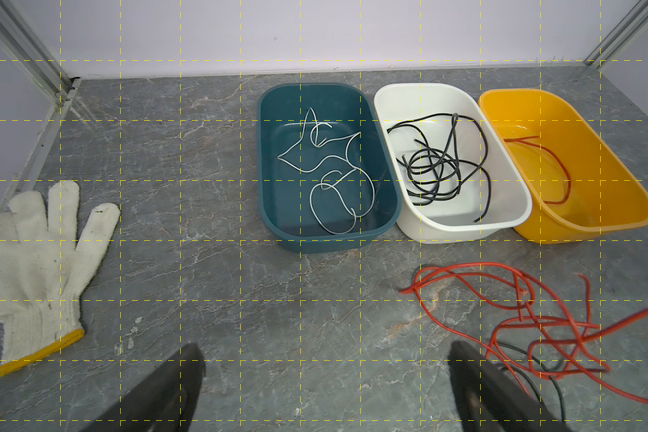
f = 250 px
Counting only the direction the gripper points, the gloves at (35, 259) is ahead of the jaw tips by 18 cm.
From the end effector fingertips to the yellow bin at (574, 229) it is 36 cm.
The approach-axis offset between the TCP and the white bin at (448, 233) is 18 cm.
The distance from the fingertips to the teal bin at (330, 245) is 19 cm.
